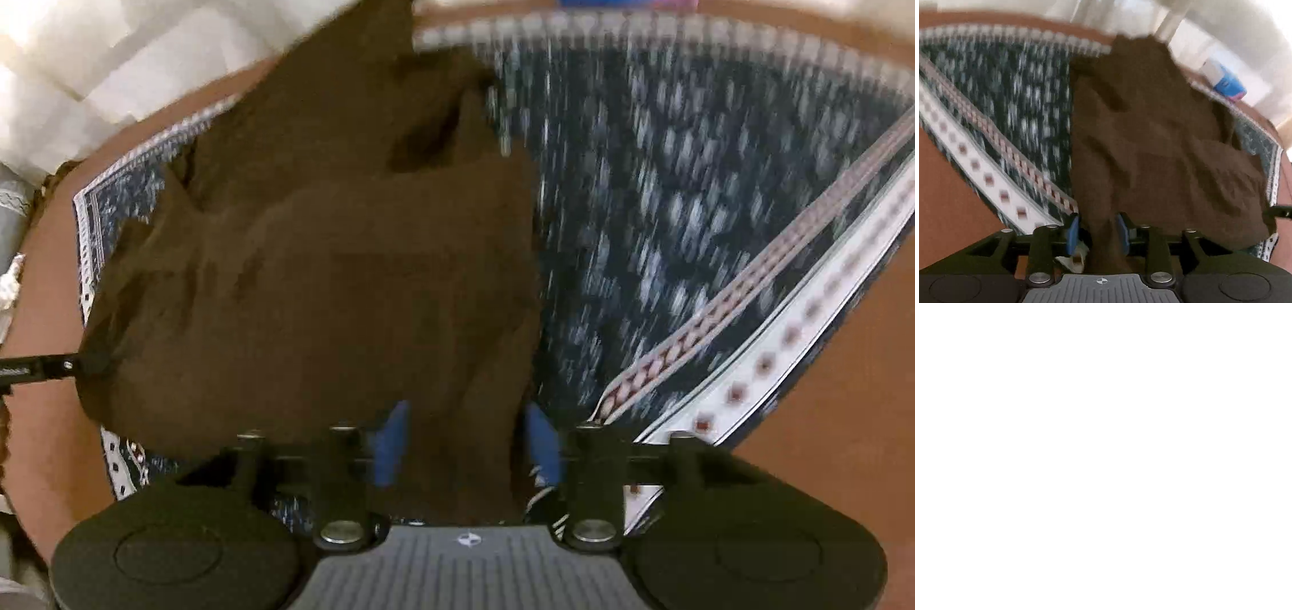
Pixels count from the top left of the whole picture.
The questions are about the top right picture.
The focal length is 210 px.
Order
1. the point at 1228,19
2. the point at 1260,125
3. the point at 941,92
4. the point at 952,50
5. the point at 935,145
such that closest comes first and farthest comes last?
the point at 935,145, the point at 941,92, the point at 952,50, the point at 1228,19, the point at 1260,125

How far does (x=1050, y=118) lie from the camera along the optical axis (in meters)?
0.224

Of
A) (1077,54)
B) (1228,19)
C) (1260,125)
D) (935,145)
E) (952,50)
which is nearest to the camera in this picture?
(935,145)

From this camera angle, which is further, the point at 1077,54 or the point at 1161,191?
the point at 1077,54

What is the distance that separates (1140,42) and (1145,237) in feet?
1.366

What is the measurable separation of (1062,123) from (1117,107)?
2.95 inches

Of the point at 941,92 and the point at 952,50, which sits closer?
the point at 941,92

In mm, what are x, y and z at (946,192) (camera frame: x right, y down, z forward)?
(-139, 33, 139)

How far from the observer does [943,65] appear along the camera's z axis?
199 mm

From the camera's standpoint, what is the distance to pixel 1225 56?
0.501 metres

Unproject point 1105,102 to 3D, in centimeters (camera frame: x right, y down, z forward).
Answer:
(0.0, -6.4, 26.3)

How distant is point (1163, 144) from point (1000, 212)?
0.660 feet

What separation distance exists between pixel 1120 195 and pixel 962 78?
0.235 meters

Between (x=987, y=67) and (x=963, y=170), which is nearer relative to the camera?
(x=963, y=170)

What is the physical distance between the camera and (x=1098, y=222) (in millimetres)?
167

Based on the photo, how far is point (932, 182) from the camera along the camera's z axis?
5.39 inches

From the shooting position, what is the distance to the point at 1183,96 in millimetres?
363

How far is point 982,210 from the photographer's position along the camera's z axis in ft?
0.486

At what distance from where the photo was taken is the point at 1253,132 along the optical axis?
49.8 cm

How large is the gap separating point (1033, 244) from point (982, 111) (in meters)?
0.176

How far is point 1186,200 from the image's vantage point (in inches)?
8.81

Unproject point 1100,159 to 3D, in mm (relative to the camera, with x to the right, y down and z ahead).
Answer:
(-5, 8, 207)

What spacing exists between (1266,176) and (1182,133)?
336 mm
